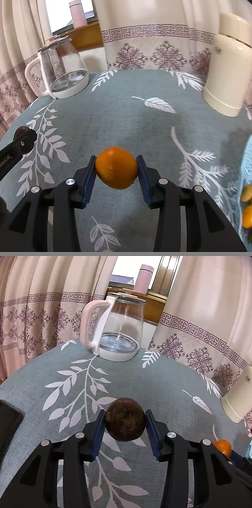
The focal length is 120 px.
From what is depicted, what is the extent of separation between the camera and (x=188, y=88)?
312mm

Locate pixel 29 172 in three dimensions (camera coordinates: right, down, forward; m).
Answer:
(-0.190, 0.092, 0.172)

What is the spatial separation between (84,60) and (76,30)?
16.5cm

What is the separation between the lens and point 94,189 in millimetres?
154

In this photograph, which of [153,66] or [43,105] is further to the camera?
[153,66]

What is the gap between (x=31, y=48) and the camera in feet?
1.21

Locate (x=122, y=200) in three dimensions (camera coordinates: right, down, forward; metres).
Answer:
(-0.003, 0.098, 0.140)

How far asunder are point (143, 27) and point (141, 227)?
538mm

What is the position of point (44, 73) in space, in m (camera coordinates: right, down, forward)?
(-0.242, -0.161, 0.283)

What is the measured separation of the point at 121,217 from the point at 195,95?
322 millimetres

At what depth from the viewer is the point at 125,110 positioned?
0.26m

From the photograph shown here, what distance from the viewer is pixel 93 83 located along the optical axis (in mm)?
379

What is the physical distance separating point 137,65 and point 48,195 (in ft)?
1.66

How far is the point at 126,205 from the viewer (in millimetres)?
134

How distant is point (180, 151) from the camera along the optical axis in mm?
178

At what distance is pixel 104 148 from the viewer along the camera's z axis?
202 millimetres

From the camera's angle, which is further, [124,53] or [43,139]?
[124,53]

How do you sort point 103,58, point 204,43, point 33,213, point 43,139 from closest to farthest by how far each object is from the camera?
point 33,213
point 43,139
point 204,43
point 103,58

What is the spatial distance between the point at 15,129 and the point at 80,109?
23.4cm

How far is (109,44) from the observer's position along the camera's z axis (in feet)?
1.21

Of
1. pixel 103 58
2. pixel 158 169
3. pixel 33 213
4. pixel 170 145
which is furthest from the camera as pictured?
pixel 103 58

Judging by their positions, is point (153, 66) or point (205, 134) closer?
point (205, 134)

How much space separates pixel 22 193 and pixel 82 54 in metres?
0.57
